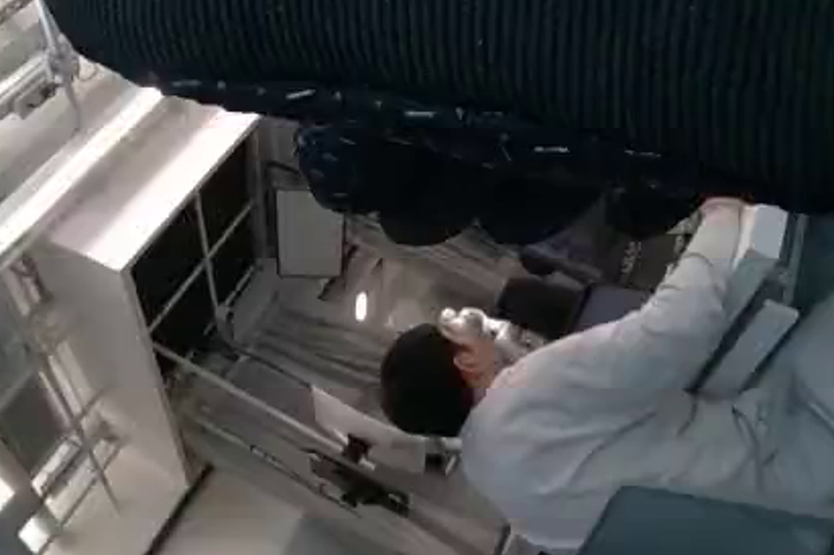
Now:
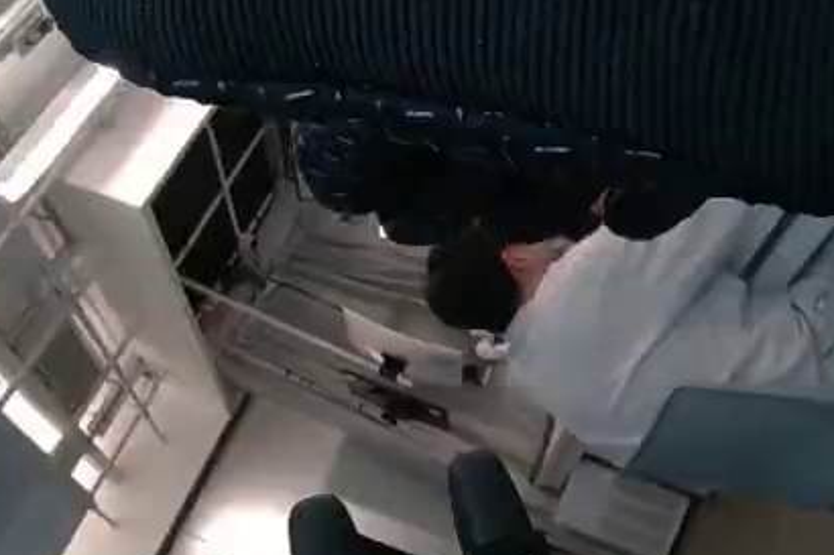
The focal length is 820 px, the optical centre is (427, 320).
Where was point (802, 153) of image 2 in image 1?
on the gripper
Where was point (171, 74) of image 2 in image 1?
on the gripper
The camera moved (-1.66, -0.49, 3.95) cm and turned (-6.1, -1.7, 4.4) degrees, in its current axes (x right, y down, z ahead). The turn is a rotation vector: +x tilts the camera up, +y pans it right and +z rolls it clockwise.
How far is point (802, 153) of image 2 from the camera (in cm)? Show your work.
Match in image 1: it moves with the camera, so can't triangulate
Estimated depth ≈ 7.8 cm
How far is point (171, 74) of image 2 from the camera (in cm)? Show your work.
Match in image 1: it moves with the camera, so can't triangulate
Estimated depth ≈ 9.5 cm
